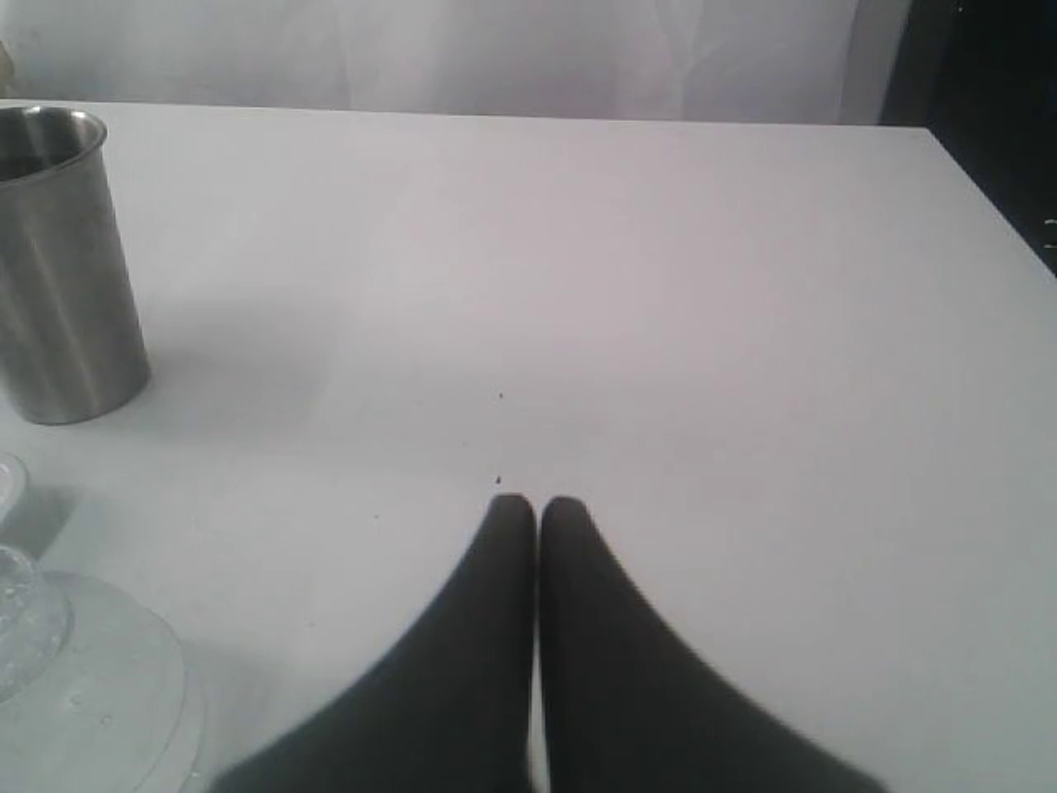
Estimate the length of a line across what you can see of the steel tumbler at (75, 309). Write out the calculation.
Actual span ≈ 13.7 cm
Endpoints: (75, 111), (75, 422)
Span in the image = 422 − 111 = 311 px
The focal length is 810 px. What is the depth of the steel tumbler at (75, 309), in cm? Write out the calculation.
Depth = focal length × actual span ÷ span in the image = 810 × 13.7 ÷ 311 = 35.7 cm
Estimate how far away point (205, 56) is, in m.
0.754
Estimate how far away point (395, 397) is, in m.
0.397
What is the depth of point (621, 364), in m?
0.420
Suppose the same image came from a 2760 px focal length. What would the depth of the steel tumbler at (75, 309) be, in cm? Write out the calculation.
Depth = focal length × actual span ÷ span in the image = 2760 × 13.7 ÷ 311 = 121.6 cm
